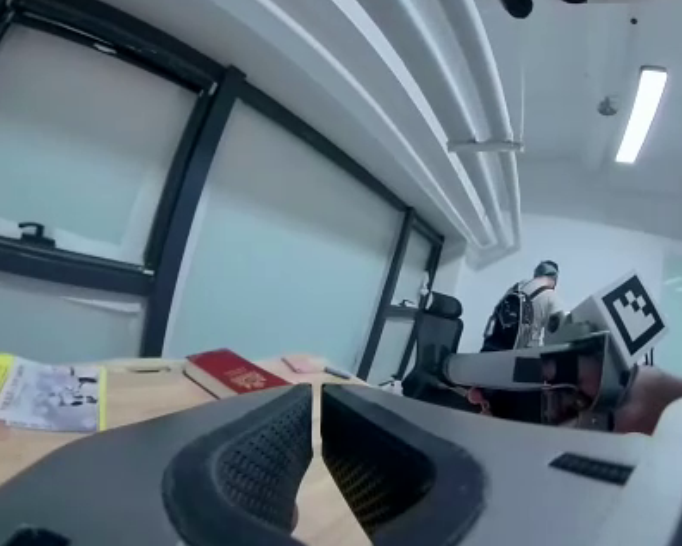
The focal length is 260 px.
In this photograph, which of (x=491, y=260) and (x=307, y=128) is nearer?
(x=307, y=128)

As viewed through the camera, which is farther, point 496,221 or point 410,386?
point 496,221

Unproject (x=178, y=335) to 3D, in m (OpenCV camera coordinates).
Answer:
(-0.717, 0.287, 1.012)

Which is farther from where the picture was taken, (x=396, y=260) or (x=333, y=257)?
(x=396, y=260)

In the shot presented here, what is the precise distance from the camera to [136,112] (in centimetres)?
67.1

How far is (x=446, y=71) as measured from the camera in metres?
0.890

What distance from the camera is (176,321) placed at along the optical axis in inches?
39.22

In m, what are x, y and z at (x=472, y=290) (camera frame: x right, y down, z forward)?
(1.898, 0.260, 3.574)

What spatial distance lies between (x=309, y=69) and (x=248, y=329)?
1.244m

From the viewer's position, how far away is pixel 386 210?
207.0 cm

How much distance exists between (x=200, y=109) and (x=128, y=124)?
28.4 cm

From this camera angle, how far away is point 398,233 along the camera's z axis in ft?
7.448

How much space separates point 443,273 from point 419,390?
1657 mm

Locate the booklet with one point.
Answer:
[37,391]

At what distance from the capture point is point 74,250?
63.8cm

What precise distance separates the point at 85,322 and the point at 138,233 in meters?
0.404

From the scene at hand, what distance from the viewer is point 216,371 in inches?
24.44

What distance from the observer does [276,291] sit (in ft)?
4.575
